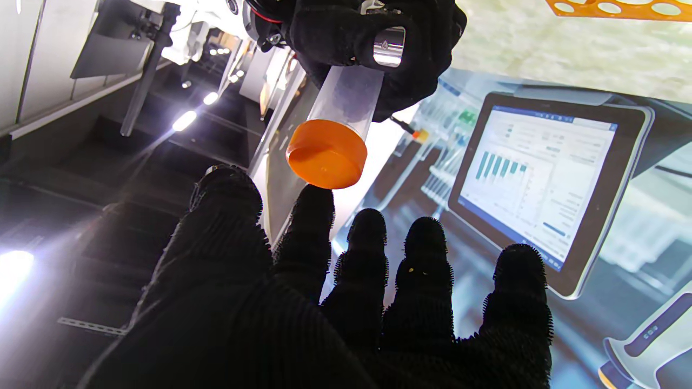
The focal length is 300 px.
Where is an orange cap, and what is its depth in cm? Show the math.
Pixel: (325, 152)
Opposite edges: (316, 186), (337, 123)
Apparent span = √((337 - 316)² + (186 - 123)²) = 66 px
Real span ≈ 2.6 cm
Depth = focal length × real span / apparent span = 300 × 2.6 / 66 = 11.8 cm
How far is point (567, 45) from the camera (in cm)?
42.8
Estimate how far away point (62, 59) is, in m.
3.177
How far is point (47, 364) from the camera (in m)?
1.965
